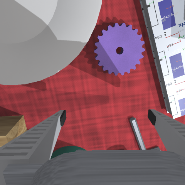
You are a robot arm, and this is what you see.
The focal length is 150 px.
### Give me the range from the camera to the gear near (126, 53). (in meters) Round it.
Its depth is about 0.16 m.

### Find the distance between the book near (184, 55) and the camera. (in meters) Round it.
Close to 0.16 m.

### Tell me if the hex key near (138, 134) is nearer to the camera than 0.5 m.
Yes

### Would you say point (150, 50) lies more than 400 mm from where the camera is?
No

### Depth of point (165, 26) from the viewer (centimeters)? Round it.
Close to 15 cm.

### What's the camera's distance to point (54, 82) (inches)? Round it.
Somewhere near 7 in.

